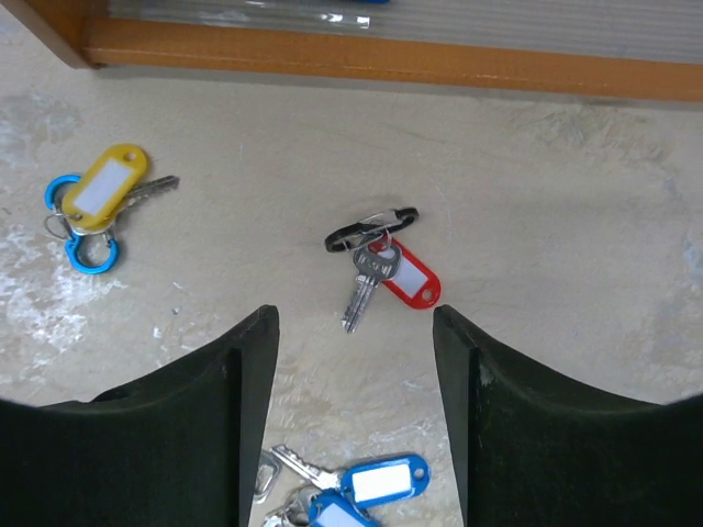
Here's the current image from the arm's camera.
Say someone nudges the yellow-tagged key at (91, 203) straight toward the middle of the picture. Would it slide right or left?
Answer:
Right
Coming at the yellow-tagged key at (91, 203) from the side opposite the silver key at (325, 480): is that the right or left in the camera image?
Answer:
Left
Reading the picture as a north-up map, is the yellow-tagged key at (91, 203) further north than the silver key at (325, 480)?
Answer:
Yes
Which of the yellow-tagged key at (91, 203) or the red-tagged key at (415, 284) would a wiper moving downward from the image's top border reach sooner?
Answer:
The yellow-tagged key
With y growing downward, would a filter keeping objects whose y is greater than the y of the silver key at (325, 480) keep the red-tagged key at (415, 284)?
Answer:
No
